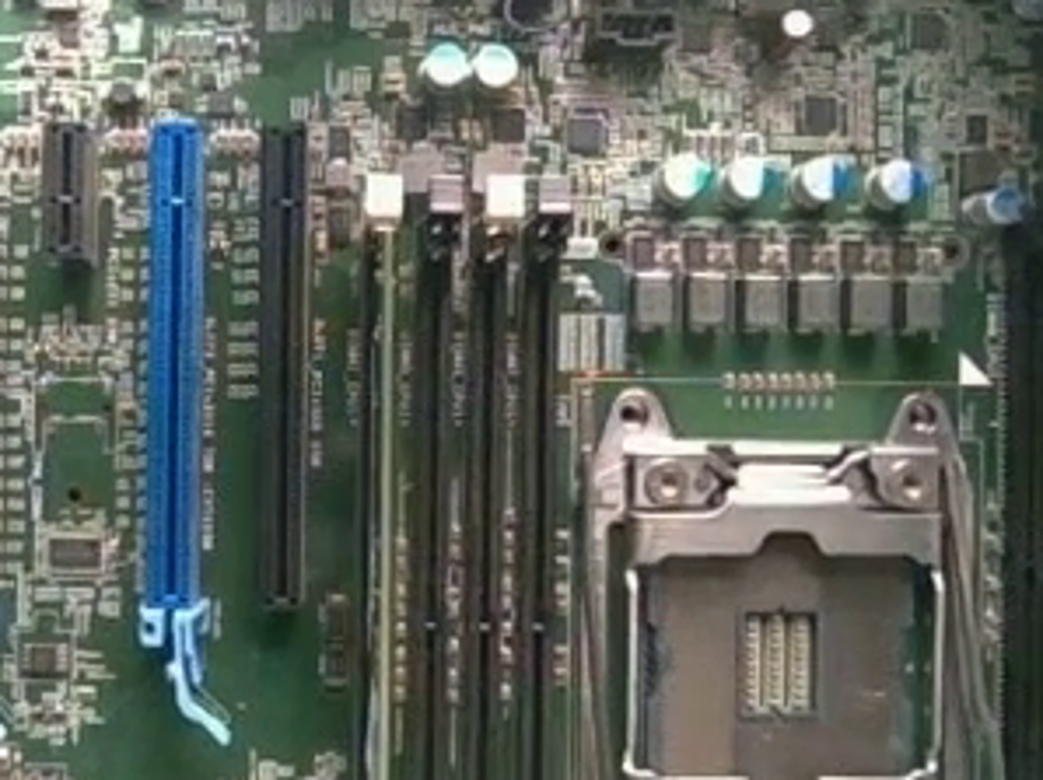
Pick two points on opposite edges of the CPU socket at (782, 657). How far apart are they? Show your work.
True span ≈ 7.8 cm
Opposite edges: (579, 657), (978, 657)
Span in pixels = 978 − 579 = 399 px
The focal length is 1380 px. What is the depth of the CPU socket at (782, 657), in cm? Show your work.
Distance from the camera = focal length × true span ÷ span in pixels = 1380 × 7.8 ÷ 399 = 27.0 cm
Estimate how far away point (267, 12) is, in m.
0.268
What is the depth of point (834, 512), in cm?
26.0
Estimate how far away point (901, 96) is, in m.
0.270
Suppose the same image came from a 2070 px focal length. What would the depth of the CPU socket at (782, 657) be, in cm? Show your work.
Distance from the camera = focal length × true span ÷ span in pixels = 2070 × 7.8 ÷ 399 = 40.5 cm
